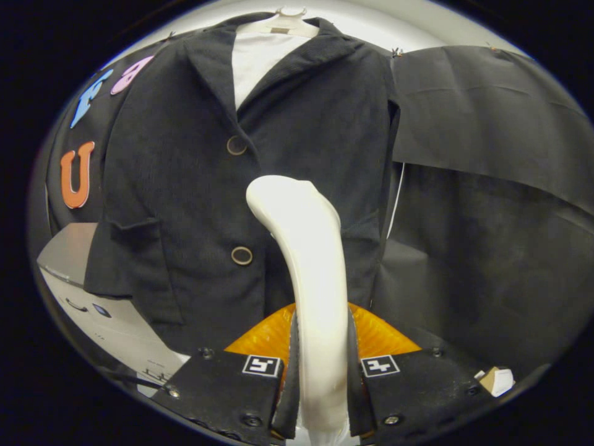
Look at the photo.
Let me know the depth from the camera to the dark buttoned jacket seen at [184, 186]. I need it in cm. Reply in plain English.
From the lens, the dark buttoned jacket seen at [184, 186] is about 17.5 cm away.
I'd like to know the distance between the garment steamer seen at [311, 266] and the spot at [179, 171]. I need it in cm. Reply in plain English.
Measured in 3D, the distance from the garment steamer seen at [311, 266] to the spot at [179, 171] is 16.5 cm.
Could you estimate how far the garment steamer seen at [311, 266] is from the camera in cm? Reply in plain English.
Seen from the camera, the garment steamer seen at [311, 266] lies at a depth of 11.7 cm.
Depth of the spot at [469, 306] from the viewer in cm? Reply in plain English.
From where the picture was taken, the spot at [469, 306] is about 48.0 cm away.
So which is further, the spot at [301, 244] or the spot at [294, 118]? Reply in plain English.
Comparing the spot at [294, 118] and the spot at [301, 244], the more distant object is the spot at [294, 118].
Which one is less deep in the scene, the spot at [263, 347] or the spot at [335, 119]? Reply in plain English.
Out of the spot at [263, 347] and the spot at [335, 119], closest to the camera is the spot at [263, 347].
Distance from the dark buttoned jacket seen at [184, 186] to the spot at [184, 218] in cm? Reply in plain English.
The distance of the spot at [184, 218] from the dark buttoned jacket seen at [184, 186] is about 3.7 cm.
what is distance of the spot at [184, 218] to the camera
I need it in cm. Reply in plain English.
Seen from the camera, the spot at [184, 218] lies at a depth of 18.2 cm.
